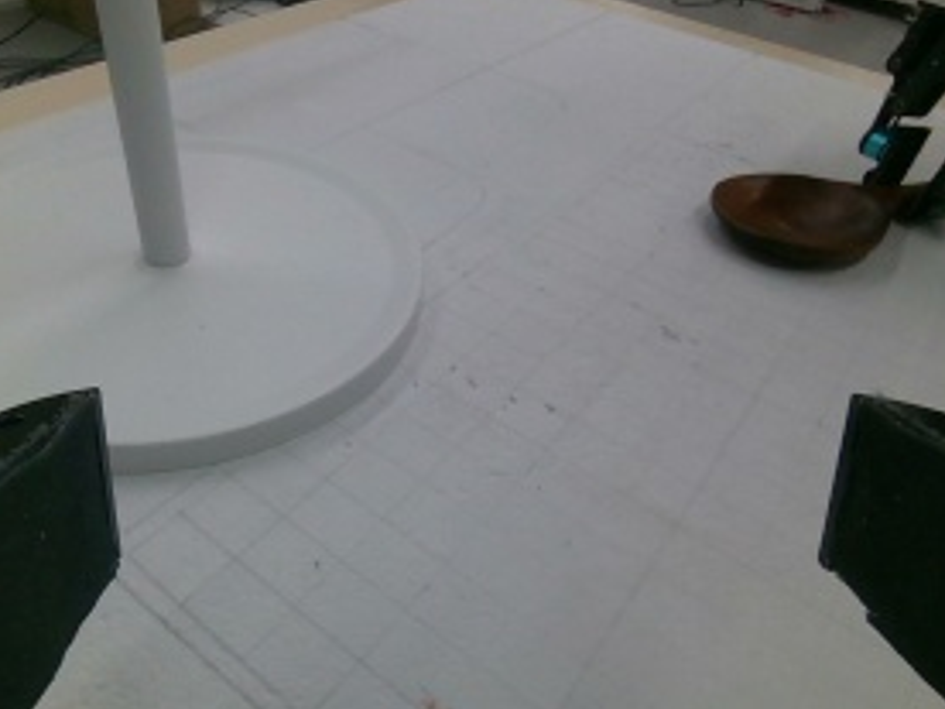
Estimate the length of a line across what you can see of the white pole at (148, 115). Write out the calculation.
True span ≈ 1.9 cm
Endpoints: (117, 121), (171, 112)
Apparent span = √((171 − 117)² + (121 − 112)²) = 55 px
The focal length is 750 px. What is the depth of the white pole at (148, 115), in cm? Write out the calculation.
Distance = focal length × true span ÷ apparent span = 750 × 1.9 ÷ 55 = 25.9 cm
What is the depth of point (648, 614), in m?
0.210
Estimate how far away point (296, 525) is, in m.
0.223
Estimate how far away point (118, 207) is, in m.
0.325
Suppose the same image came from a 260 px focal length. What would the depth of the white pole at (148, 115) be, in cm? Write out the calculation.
Distance = focal length × true span ÷ apparent span = 260 × 1.9 ÷ 55 = 9.0 cm
